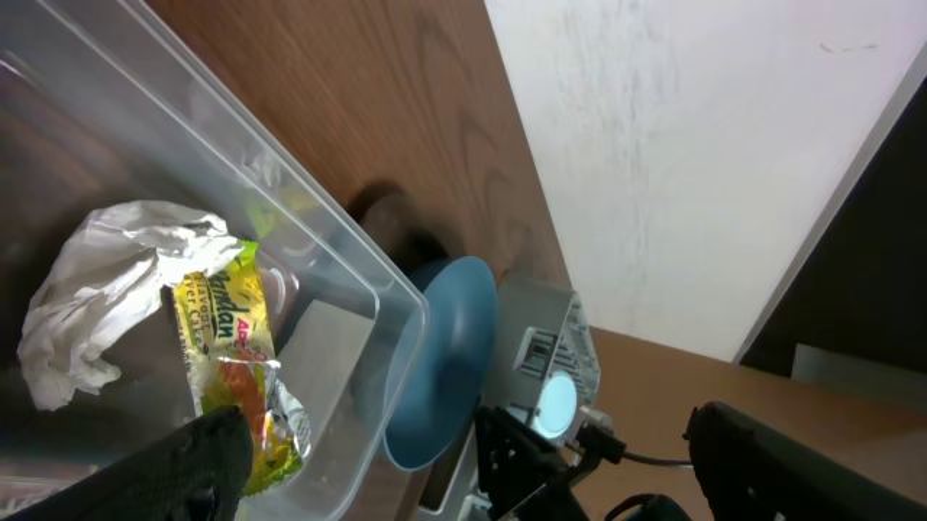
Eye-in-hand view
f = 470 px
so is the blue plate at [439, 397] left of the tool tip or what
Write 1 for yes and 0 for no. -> 1
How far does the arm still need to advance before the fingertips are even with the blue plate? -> 31.7 cm
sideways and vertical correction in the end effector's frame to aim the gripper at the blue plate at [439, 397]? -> left 2.9 cm / down 27.9 cm
